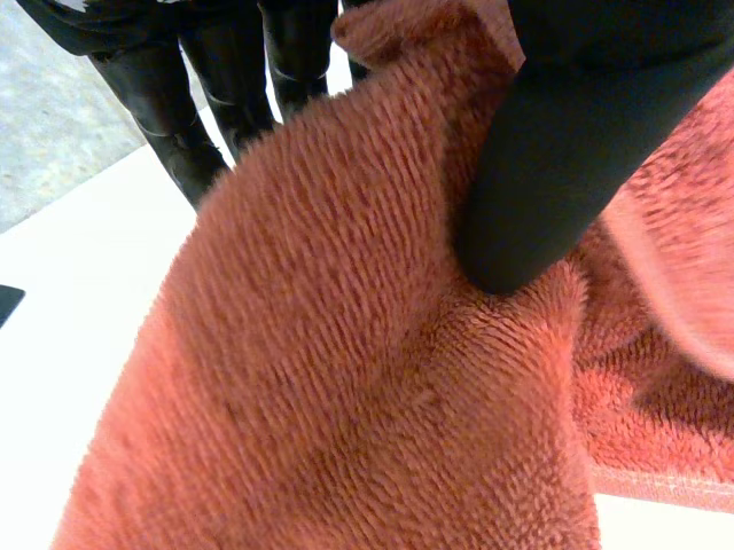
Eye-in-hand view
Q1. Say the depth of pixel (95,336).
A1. It's about 30.5 centimetres away.

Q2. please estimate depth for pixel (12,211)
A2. Looks like 53.4 centimetres.

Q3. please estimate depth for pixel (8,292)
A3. I'd say 35.5 centimetres.

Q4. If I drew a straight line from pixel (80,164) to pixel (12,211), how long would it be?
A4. Straight line: 9.5 centimetres.

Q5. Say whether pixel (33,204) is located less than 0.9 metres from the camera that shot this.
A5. Yes.

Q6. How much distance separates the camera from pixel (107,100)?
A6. It's about 55.6 centimetres away.

